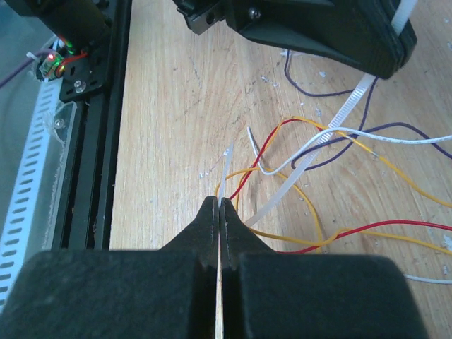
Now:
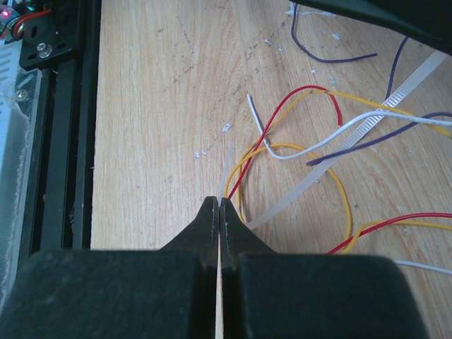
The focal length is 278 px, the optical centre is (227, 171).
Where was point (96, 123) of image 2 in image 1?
[118, 147]
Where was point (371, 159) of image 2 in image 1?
[348, 181]
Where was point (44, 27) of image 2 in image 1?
[80, 67]
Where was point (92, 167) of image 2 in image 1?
[113, 185]
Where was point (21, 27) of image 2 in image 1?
[62, 67]
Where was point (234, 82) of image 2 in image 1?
[235, 113]
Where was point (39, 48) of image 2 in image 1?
[75, 84]
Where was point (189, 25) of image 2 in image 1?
[199, 65]
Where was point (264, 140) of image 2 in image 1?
[258, 162]
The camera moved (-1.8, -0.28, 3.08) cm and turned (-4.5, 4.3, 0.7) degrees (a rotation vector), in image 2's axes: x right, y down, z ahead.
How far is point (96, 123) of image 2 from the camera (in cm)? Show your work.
Same point in image 1: (118, 147)
Lens distortion: small
With the camera's turn undone = (118, 147) rotated by (4.5, -4.3, -0.7) degrees = (91, 125)
Disparity in x = 91 - 96 = -5 px, too small to triangulate
Depth ≈ 24.3 cm
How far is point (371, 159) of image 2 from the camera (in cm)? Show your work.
Same point in image 1: (348, 181)
Lens distortion: small
With the camera's turn undone = (348, 181) rotated by (4.5, -4.3, -0.7) degrees = (324, 158)
Disparity in x = 324 - 371 = -47 px
Pixels from centre = 324 - 227 = 97 px
Depth = (focal length · move right - pixels from centre · move ahead) / disparity = (278 · (-1.8) - 97 · 3.08) / (-47) = (-500.4 - 298.76) / (-47) = -799.16 / (-47) = 17.0 cm
